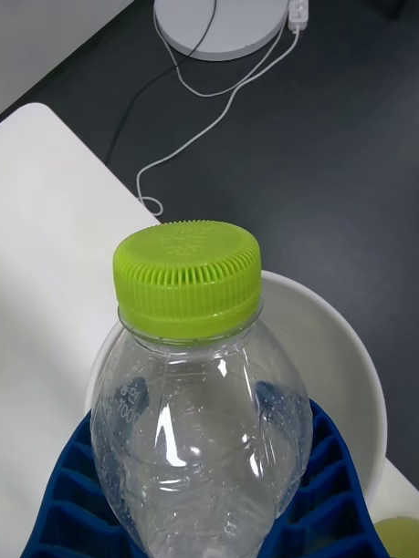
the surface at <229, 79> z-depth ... 1.46 meters
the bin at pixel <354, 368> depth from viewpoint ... 0.26 meters
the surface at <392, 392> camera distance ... 1.12 meters
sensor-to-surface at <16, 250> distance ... 0.54 meters
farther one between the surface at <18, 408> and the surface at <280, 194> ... The surface at <280, 194>
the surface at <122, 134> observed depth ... 1.44 meters
